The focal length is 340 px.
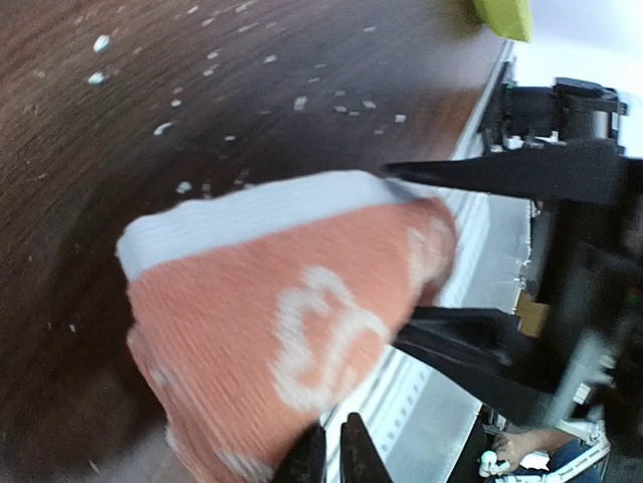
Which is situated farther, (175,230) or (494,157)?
(494,157)

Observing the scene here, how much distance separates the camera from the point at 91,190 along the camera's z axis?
70 millimetres

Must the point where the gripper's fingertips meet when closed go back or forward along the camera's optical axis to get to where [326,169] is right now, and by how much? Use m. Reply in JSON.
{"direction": "forward", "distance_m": 0.044}

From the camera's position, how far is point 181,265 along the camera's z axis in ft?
0.197

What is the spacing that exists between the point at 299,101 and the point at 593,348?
139 mm

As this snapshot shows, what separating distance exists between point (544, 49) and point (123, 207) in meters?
0.600

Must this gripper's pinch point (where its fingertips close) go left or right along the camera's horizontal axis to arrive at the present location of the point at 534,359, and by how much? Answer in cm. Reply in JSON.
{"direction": "right", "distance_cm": 7.9}

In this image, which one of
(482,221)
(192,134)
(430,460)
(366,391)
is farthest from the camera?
(430,460)

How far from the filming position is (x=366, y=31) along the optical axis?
0.144m

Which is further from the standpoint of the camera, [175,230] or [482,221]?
[482,221]

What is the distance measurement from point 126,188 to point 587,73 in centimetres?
61.9

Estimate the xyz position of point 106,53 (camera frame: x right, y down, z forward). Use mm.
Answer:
(-58, -51, 64)

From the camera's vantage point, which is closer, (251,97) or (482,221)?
(251,97)

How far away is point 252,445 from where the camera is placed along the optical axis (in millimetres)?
56

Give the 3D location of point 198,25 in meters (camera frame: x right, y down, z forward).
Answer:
(-0.040, -0.069, 0.082)

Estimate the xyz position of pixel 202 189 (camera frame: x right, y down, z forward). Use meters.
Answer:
(-0.039, -0.019, 0.096)

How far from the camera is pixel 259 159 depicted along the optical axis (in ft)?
0.362

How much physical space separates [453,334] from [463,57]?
0.812ft

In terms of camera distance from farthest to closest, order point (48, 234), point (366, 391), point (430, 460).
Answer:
point (430, 460), point (366, 391), point (48, 234)

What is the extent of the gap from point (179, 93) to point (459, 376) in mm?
132

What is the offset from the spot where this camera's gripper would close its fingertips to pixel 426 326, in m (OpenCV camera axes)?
(0.038, -0.022, 0.039)

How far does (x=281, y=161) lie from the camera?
4.67 inches

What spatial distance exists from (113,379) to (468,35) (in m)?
0.360

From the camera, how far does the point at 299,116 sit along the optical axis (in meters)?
0.121

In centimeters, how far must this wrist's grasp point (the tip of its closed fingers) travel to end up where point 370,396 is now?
11.4

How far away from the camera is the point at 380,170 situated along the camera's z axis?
169 millimetres

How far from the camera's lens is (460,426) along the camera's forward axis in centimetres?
47.0
